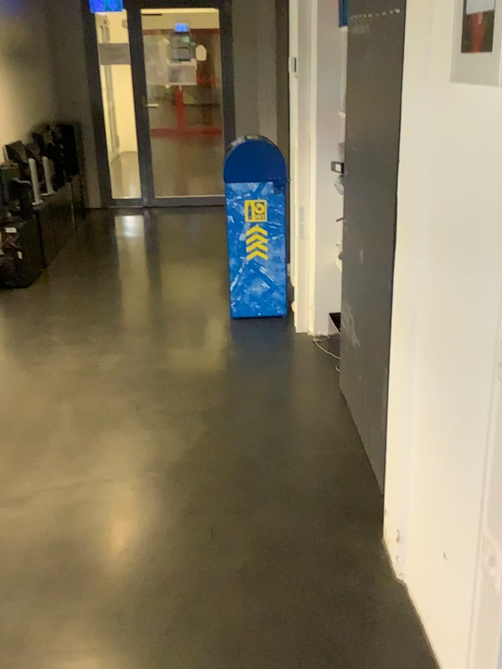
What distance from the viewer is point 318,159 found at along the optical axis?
436 centimetres

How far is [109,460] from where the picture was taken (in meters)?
3.20

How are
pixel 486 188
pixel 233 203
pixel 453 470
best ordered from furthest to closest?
1. pixel 233 203
2. pixel 453 470
3. pixel 486 188

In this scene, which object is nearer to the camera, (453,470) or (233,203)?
(453,470)

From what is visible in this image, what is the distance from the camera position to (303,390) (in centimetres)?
381

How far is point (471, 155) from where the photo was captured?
1630 mm

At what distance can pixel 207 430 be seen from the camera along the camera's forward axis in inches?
135

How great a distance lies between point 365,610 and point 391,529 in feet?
1.00

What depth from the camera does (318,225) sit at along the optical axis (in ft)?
14.6

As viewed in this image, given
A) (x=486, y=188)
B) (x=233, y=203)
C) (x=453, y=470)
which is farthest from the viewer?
(x=233, y=203)

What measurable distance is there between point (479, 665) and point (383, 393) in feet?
4.35

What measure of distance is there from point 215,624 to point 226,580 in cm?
20

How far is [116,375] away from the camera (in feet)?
13.2

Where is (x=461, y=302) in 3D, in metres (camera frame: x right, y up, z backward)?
(0.47, 0.07, -1.73)

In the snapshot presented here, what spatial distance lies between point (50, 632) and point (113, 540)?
46 cm

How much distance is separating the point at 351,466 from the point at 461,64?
71.8 inches

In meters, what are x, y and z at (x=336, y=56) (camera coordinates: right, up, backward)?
(0.44, 1.44, -4.05)

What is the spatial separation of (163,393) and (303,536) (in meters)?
1.35

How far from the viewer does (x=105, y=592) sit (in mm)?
2408

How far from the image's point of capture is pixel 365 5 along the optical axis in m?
3.16

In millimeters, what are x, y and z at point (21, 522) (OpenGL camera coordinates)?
(-816, -667, -2780)
